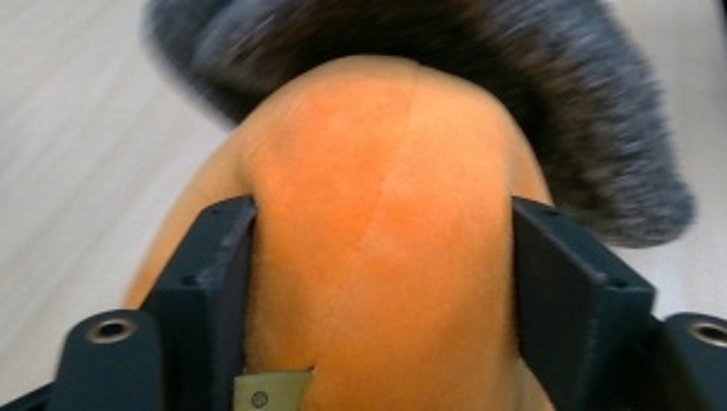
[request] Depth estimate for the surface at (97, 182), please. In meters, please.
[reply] around 0.26m
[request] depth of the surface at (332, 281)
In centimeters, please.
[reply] around 8cm
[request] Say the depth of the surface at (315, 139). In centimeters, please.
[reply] around 9cm
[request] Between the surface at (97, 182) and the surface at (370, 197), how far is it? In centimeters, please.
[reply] around 22cm
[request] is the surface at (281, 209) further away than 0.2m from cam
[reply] no
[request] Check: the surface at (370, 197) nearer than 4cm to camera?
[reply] no
